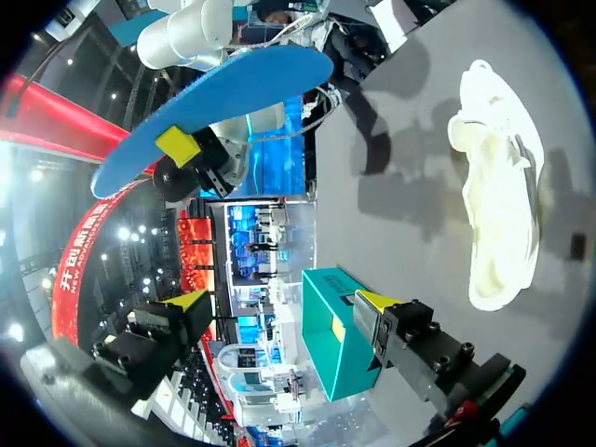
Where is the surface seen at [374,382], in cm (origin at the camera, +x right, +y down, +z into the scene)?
(24.3, 46.6, 39.6)

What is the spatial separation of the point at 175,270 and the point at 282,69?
290.31 inches

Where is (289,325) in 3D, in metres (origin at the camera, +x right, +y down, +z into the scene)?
(-0.075, 2.948, 5.140)

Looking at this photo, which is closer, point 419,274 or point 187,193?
point 187,193

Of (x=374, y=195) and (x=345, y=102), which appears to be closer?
(x=374, y=195)

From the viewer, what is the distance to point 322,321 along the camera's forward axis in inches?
28.95

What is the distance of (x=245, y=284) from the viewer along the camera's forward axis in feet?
21.692

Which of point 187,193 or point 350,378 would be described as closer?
point 187,193

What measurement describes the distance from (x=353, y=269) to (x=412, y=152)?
1.336ft

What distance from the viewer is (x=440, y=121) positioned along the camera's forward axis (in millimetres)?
234

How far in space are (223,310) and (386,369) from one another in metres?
7.069

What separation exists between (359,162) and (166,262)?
723.4 centimetres

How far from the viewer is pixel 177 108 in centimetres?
10.4

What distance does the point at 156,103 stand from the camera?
411.9 centimetres

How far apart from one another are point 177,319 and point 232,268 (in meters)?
6.983

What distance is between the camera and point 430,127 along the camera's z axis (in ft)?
0.862

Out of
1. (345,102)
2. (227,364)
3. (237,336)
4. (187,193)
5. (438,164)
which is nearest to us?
(187,193)

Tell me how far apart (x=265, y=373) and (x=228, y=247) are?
14.412ft

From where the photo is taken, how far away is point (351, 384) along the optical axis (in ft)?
1.230

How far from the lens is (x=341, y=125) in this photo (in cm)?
63.5

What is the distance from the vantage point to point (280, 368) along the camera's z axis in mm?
4577

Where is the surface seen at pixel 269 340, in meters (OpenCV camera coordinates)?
(-0.747, 3.961, 5.791)

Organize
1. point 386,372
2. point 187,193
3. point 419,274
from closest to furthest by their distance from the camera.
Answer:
point 187,193, point 419,274, point 386,372
